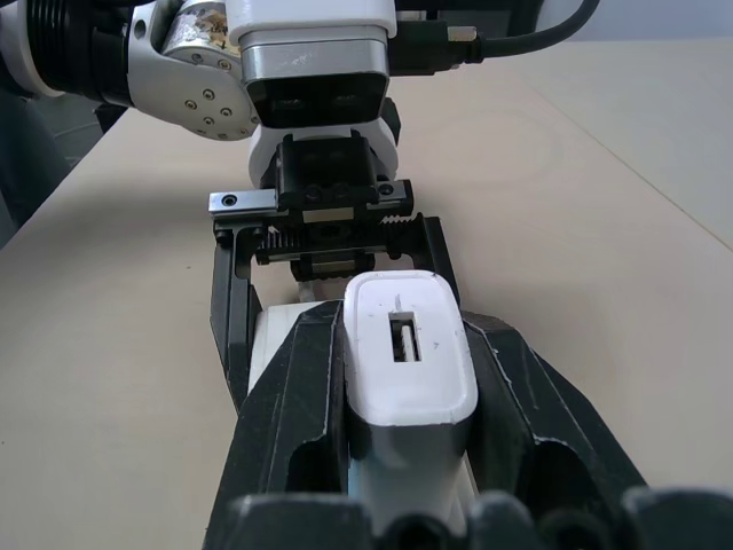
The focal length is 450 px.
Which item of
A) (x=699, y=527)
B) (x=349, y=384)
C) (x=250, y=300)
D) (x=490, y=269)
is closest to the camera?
(x=699, y=527)

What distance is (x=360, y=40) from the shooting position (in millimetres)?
115

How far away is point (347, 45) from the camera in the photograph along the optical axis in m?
0.115

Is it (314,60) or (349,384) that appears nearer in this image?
(349,384)

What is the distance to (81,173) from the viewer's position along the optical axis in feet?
1.034

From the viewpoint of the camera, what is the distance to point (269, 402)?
63 mm

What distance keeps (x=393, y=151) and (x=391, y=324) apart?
12.3 cm

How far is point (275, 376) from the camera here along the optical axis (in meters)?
0.068

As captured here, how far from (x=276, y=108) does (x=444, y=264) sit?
74 millimetres

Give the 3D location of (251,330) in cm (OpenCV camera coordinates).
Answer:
(-3.4, 1.8, 14.0)

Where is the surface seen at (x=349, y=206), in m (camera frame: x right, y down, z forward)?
(-0.004, -0.023, 0.156)

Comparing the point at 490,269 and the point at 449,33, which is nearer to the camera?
the point at 449,33

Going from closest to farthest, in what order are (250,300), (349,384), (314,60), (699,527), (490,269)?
1. (699,527)
2. (349,384)
3. (314,60)
4. (250,300)
5. (490,269)

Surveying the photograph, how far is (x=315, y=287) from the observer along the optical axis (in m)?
0.200

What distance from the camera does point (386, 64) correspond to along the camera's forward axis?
4.70 inches

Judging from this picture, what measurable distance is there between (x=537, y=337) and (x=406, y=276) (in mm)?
116

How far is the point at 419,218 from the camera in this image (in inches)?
6.39

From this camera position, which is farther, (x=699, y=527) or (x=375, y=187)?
(x=375, y=187)

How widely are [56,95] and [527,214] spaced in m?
0.258

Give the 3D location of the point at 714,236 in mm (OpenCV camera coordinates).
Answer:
(199, -21, 251)

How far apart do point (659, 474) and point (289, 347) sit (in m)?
0.139

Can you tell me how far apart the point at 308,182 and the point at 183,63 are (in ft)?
0.348

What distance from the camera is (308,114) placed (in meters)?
0.144
